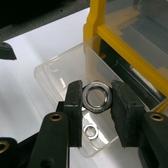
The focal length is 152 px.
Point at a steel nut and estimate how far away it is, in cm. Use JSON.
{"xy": [97, 108], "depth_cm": 8.7}
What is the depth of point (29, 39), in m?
0.354
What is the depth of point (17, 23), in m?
1.166
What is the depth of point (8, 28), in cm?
115.4
